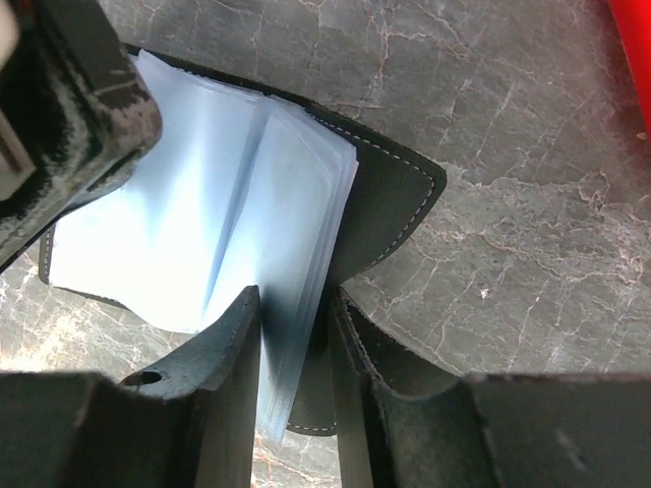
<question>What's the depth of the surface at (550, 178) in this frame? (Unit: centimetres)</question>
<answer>16.2 cm.</answer>
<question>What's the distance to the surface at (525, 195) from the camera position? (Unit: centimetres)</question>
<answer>16.4 cm.</answer>
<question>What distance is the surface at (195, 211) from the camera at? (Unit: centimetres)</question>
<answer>15.9 cm.</answer>
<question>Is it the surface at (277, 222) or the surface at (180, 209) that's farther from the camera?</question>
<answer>The surface at (180, 209).</answer>
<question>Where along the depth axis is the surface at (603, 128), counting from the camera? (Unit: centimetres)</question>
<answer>15.7 cm.</answer>
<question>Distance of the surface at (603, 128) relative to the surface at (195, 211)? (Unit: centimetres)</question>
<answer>14.6 cm.</answer>
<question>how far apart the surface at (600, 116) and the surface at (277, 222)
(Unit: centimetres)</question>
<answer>11.7 cm.</answer>
